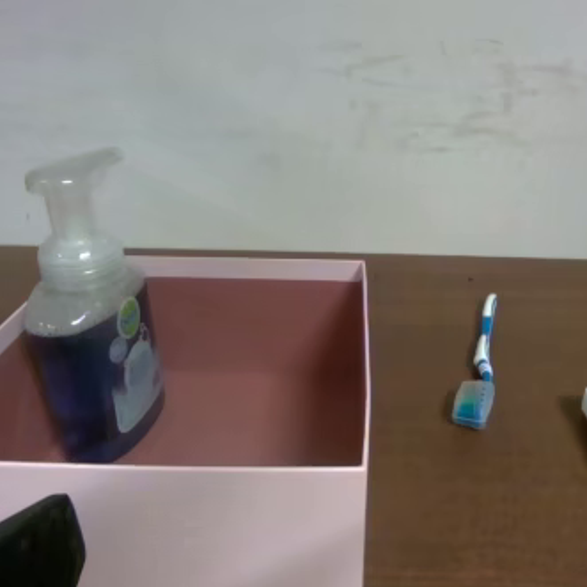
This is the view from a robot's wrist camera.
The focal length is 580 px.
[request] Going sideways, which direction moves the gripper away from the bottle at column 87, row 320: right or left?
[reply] right
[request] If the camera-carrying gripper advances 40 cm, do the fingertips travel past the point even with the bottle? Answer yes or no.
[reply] Yes.
